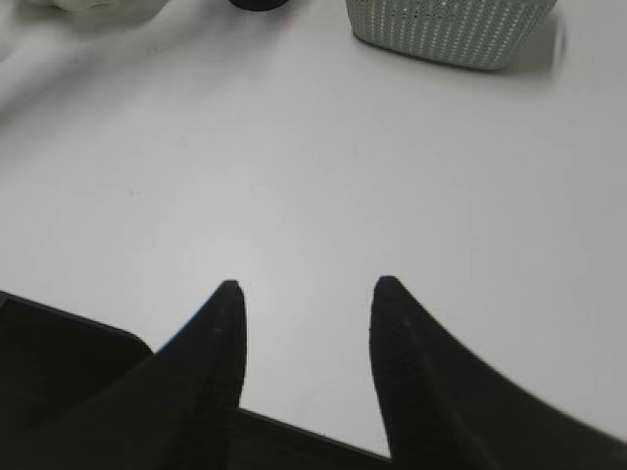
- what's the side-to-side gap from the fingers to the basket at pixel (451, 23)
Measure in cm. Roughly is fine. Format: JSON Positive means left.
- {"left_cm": -13}
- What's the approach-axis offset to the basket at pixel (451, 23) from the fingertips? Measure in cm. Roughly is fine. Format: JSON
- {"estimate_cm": 35}
